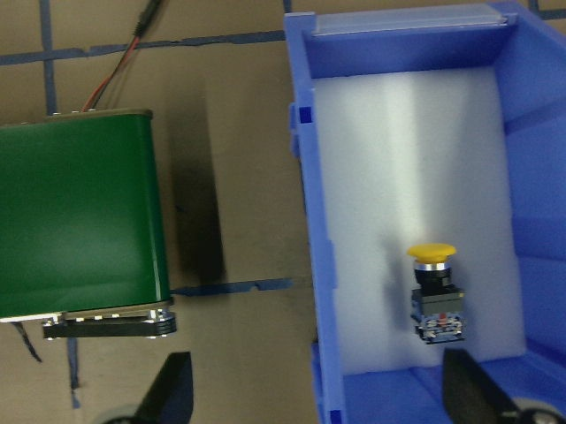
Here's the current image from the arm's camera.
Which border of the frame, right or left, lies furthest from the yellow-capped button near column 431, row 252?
Left.
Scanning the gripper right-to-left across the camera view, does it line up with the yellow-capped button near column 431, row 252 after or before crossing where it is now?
Before.
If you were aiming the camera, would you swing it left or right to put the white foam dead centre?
Right.
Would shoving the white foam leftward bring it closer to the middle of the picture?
Yes.
